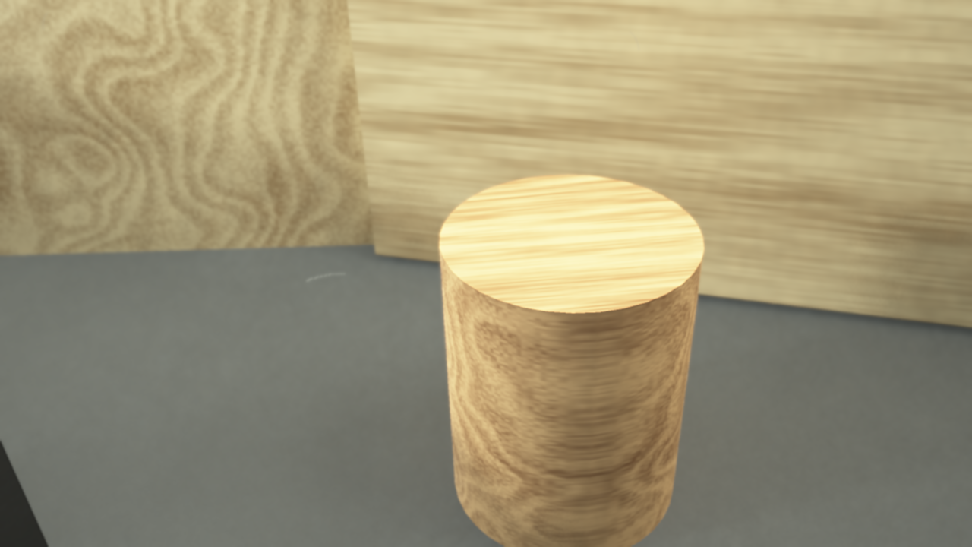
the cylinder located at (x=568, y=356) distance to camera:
169 millimeters
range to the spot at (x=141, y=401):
251 millimeters
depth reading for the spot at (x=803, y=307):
280 millimeters
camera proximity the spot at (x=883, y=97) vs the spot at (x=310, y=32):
the spot at (x=883, y=97)
